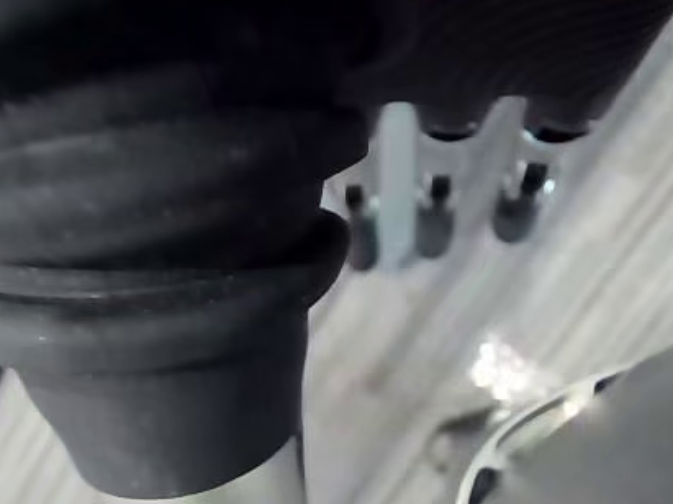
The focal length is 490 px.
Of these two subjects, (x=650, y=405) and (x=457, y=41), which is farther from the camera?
(x=650, y=405)

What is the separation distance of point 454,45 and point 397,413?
0.633m

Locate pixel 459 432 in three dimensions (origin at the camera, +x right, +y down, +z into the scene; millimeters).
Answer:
(158, 234, 605)

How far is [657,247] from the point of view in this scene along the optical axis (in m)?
0.526

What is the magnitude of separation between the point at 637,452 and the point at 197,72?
0.159 m

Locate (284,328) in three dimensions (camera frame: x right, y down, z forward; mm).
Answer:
(-7, 10, 65)

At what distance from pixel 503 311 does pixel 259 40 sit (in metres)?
0.604

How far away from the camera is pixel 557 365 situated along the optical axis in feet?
1.835

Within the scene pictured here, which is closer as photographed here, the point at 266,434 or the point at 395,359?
the point at 266,434

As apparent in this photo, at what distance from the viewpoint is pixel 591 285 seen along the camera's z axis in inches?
21.81

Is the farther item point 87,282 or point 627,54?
point 627,54

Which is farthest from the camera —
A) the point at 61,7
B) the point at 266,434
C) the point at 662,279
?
the point at 662,279

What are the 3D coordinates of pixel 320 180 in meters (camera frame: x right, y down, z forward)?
(-0.002, -0.009, 0.063)

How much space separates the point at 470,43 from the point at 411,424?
2.055ft

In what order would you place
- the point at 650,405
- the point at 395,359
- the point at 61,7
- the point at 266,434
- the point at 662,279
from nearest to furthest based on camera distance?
the point at 61,7, the point at 266,434, the point at 650,405, the point at 662,279, the point at 395,359

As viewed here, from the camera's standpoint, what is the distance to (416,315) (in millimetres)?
670

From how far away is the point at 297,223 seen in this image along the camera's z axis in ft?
0.204

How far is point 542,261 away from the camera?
592 millimetres

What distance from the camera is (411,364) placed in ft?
2.160

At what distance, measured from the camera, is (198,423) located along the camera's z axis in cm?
6.5

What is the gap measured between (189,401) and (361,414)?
65.5 cm

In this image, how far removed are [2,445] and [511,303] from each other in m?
1.004

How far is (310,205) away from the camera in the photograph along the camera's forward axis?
0.209ft
